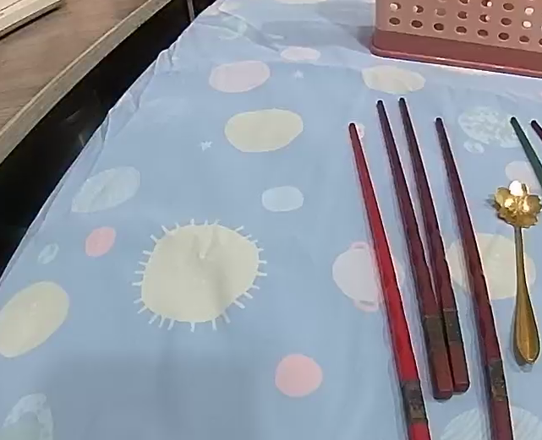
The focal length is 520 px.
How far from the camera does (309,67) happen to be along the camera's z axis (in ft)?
1.372

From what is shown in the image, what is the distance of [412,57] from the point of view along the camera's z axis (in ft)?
1.417

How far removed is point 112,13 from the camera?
51.1 cm

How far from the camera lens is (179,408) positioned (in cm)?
20.0

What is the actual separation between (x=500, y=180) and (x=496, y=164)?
0.018 meters

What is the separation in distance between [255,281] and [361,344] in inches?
2.40

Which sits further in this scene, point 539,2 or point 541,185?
point 539,2

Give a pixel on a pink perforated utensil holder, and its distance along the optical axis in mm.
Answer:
(476, 0), 389 mm

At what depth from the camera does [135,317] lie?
0.785ft

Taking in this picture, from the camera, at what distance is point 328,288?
0.792ft

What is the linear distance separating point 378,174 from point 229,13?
342mm

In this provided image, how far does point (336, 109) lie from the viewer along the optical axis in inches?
14.46

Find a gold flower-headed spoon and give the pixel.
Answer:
(522, 262)

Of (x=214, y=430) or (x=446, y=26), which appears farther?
(x=446, y=26)

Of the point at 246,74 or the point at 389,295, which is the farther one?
the point at 246,74

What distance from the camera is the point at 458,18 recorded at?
0.403 meters

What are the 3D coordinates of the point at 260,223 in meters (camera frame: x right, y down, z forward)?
(-0.005, 0.002, 0.281)

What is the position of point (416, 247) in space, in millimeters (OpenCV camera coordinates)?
(73, 12, 255)

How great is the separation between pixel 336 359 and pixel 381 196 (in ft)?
0.373
